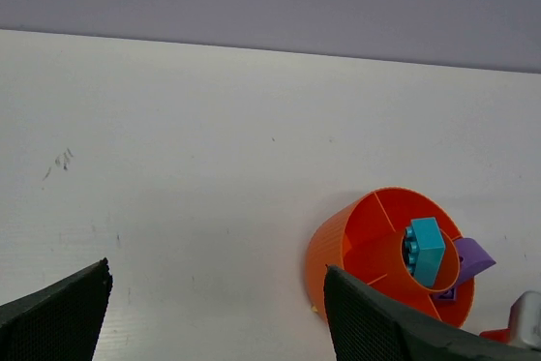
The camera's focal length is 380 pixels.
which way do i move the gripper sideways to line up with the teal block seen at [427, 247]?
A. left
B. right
B

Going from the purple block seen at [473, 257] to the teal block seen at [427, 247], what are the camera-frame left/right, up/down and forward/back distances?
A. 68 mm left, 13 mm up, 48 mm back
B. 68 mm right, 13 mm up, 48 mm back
A

